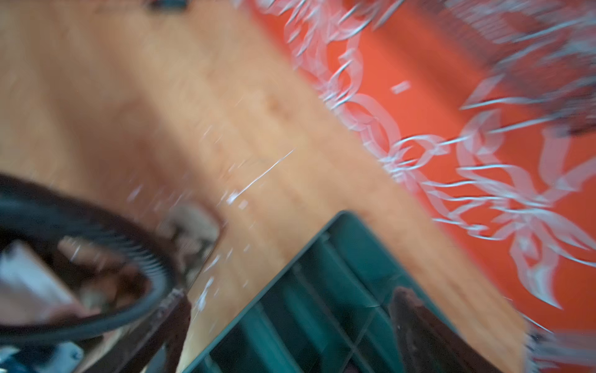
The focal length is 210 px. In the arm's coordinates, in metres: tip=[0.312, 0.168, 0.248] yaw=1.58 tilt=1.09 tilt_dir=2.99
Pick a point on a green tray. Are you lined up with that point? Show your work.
Green tray: pixel (315, 324)
Spot straight below the gripper: (243, 319)
Error right in the picture ≈ 0.115 m
Error up in the picture ≈ -0.002 m
Picture right, in the arm's axes = (cos(yaw), sin(yaw)) = (cos(1.58), sin(1.58)) = (-0.009, 1.000)
Picture up, in the arm's axes = (-sin(yaw), cos(yaw)) = (-1.000, -0.009)
Move = error right · picture right + error up · picture up = 0.115 · (-0.009, 1.000) + (-0.002) · (-1.000, -0.009) = (0.001, 0.115) m
New position = tip + move = (0.312, 0.168) + (0.001, 0.115) = (0.313, 0.283) m
Length of the move = √(0.001² + 0.115²) = 0.115 m
Lined up (within 0.02 m)? 0.115 ≥ 0.02, so no
